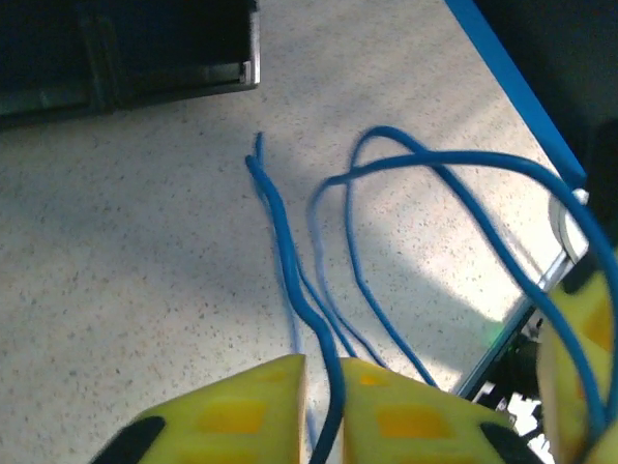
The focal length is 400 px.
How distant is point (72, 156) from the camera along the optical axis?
318 mm

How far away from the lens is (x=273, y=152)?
15.21 inches

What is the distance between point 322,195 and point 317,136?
62mm

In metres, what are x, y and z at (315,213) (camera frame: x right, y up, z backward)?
(0.006, 0.018, -0.391)

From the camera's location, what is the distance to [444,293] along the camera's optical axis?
0.434m

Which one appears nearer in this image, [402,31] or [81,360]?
[81,360]

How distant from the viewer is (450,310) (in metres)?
0.433

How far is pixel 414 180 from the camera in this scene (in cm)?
44.7

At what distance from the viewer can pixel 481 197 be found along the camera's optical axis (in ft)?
1.586

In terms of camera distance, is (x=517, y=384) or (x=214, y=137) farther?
(x=517, y=384)

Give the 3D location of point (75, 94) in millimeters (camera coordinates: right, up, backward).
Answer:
(-169, 99, -290)

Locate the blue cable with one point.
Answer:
(287, 241)

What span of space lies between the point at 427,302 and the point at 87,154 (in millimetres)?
345

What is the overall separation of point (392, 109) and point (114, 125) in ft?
0.944

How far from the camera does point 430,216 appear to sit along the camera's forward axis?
0.446 meters

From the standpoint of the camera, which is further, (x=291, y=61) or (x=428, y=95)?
(x=428, y=95)

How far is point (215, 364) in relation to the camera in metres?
0.329

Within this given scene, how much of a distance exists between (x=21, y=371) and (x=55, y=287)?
2.34 inches
